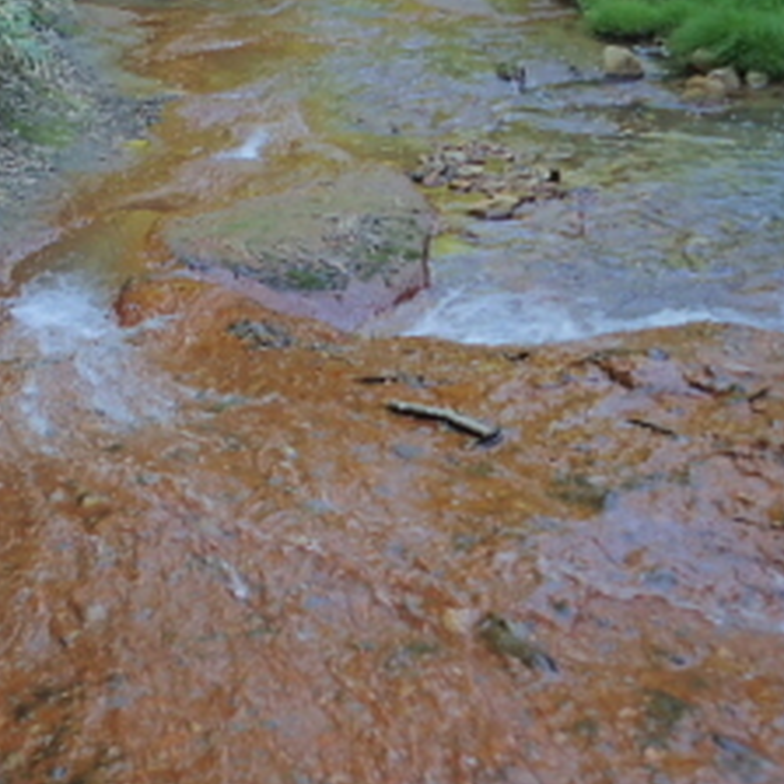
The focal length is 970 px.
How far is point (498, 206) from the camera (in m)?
4.910
